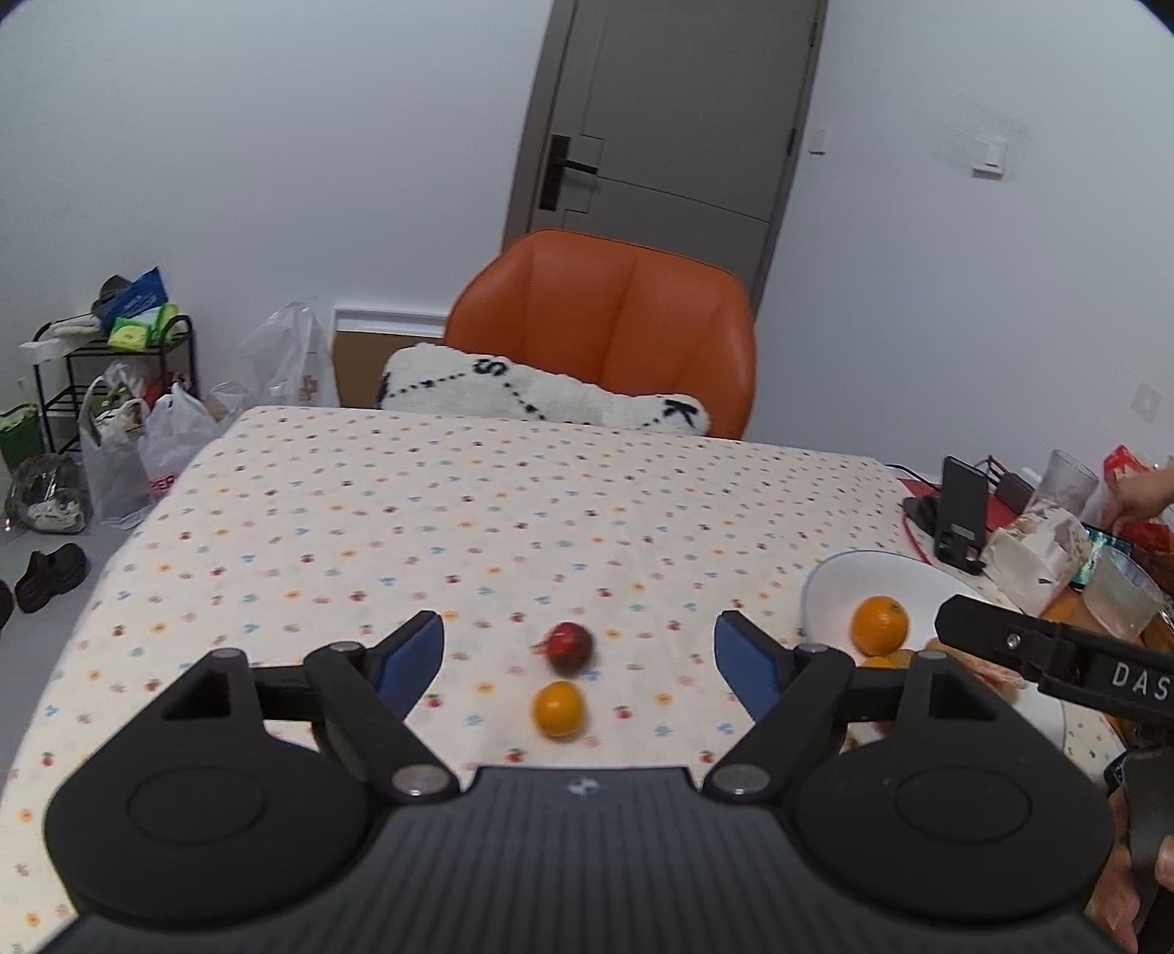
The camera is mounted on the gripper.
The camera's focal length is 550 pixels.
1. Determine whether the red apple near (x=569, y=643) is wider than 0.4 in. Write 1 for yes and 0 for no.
1
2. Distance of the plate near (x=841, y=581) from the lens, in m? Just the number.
0.329
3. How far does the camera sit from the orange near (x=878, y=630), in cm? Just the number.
29.1
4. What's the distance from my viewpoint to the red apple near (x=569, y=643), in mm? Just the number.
258
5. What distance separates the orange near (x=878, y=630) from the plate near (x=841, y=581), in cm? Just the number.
4.6
